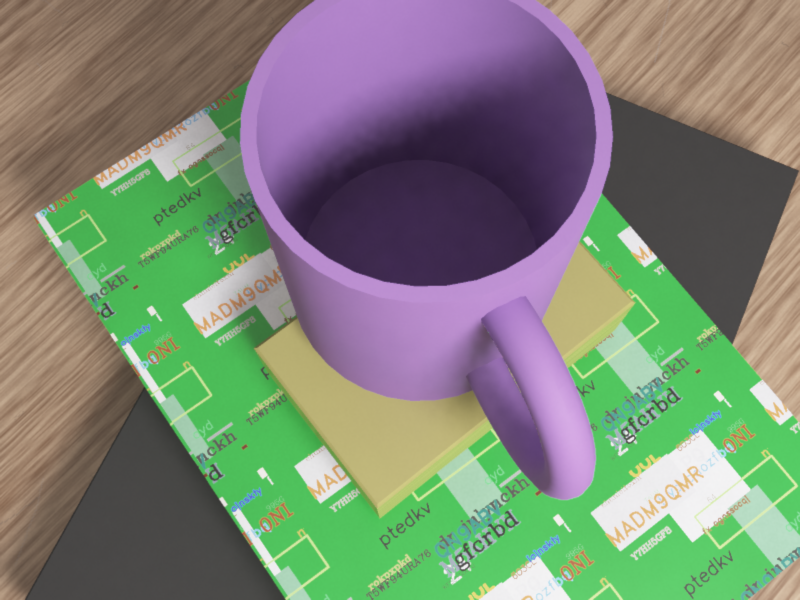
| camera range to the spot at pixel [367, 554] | 26.9 centimeters. |
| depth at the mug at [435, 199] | 26.6 centimeters. |
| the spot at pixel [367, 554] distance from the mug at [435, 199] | 9.9 centimeters. |
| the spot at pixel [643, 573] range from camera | 26.8 centimeters. |
